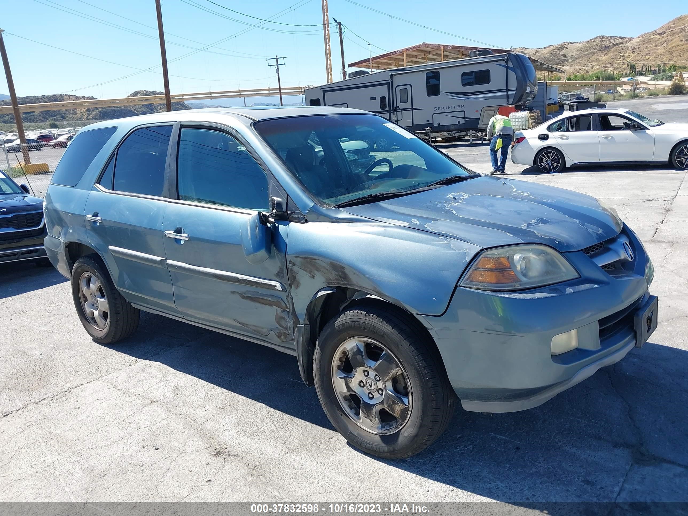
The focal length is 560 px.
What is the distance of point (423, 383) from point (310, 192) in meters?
1.27

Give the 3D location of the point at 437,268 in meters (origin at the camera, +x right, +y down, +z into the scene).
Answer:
(0.43, 0.05, 2.62)

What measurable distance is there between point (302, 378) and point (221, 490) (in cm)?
81

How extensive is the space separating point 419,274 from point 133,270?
2.51 metres

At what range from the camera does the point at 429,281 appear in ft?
8.59

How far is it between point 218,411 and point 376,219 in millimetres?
1711

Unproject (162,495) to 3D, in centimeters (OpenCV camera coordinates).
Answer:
(-92, 120, 286)

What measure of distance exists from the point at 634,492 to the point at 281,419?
1955mm

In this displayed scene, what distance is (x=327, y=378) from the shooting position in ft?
10.2

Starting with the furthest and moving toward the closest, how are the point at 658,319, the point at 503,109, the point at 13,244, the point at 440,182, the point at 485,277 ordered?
1. the point at 503,109
2. the point at 13,244
3. the point at 658,319
4. the point at 440,182
5. the point at 485,277

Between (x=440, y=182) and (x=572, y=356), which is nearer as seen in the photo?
(x=572, y=356)

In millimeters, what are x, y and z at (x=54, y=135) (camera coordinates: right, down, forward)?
(-33443, -14152, 65062)

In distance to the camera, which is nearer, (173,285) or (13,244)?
(173,285)

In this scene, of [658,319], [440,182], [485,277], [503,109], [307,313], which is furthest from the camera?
[503,109]

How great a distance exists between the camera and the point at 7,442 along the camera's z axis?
349cm

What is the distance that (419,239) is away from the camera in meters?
2.72

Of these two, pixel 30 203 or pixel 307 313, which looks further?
pixel 30 203

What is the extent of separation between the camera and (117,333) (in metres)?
4.75

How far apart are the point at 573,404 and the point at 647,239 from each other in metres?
4.38

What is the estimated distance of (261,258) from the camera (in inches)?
127

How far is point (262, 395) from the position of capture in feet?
12.6

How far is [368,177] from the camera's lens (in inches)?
144

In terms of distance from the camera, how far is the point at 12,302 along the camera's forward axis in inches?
260
